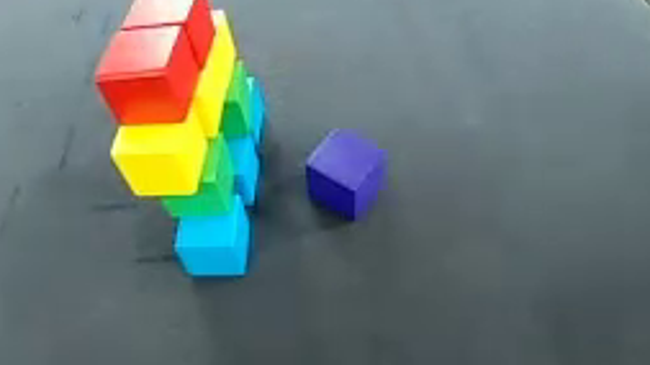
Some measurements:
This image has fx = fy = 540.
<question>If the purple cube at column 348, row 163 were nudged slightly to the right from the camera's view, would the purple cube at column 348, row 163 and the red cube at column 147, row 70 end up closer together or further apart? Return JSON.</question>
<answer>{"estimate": "further apart"}</answer>
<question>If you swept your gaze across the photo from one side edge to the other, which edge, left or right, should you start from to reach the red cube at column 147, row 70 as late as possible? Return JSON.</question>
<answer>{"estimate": "right"}</answer>
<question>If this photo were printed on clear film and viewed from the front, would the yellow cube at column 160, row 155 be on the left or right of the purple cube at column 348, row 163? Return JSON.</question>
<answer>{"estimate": "left"}</answer>
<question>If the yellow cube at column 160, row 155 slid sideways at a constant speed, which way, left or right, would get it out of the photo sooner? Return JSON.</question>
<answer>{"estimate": "left"}</answer>
